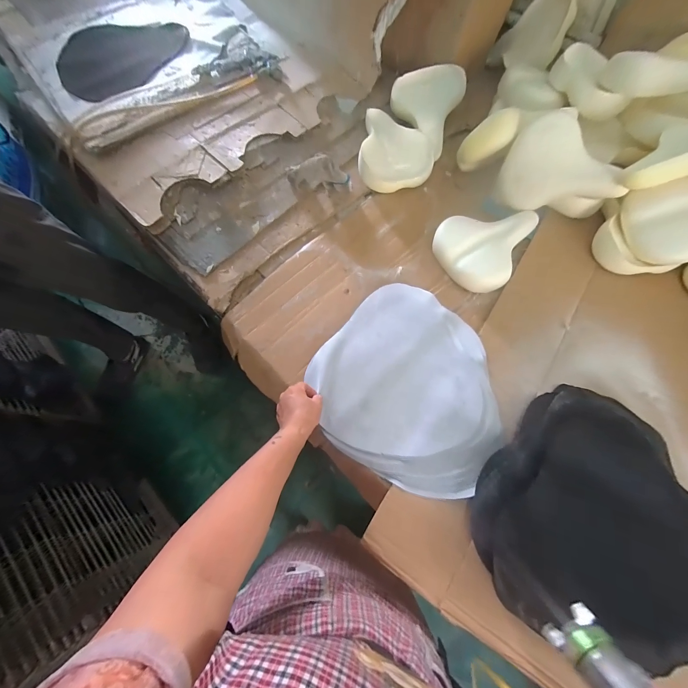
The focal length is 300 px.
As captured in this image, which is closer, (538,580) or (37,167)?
(538,580)

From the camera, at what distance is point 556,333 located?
25.46 inches

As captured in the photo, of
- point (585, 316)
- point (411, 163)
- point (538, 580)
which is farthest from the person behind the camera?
point (411, 163)

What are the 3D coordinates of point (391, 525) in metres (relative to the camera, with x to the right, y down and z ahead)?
(0.082, 0.315, 0.528)

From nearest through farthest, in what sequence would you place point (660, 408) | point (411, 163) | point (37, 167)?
1. point (660, 408)
2. point (411, 163)
3. point (37, 167)

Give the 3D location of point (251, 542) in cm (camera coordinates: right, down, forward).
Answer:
(-10.3, 22.0, 33.7)

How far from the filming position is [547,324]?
65.0 centimetres

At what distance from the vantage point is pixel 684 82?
1.997 ft

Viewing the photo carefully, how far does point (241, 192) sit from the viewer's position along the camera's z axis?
2.459ft

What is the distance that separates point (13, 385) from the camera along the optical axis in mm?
917

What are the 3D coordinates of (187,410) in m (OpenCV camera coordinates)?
(-0.646, 0.274, 1.254)

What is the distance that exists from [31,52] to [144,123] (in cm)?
49.4

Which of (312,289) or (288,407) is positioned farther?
(312,289)

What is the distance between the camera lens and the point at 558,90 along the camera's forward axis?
698 mm

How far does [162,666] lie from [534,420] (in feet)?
1.961

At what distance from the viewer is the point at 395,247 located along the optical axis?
733 millimetres

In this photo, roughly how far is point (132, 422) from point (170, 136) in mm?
939

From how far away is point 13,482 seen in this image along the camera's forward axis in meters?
0.654

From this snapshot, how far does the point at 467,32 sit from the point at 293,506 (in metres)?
1.533

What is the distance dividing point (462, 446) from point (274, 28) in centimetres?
127.5

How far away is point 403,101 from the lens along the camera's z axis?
0.803 metres

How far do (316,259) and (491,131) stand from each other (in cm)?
48.7

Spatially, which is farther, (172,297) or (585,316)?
(172,297)
